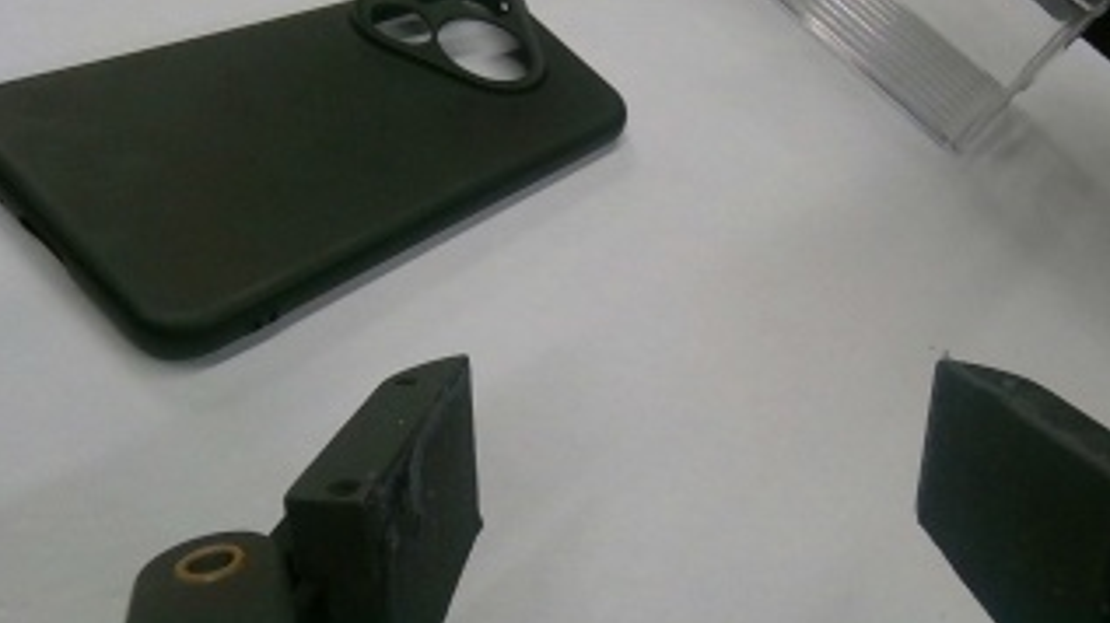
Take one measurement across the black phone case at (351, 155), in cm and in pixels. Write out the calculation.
Real span ≈ 16.1 cm
Opposite edges: (39, 234), (609, 90)
Span in the image = √((609 − 39)² + (234 − 90)²) = 588 px
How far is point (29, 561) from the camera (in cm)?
13.1
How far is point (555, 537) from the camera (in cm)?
17.2
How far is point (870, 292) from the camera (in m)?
0.263
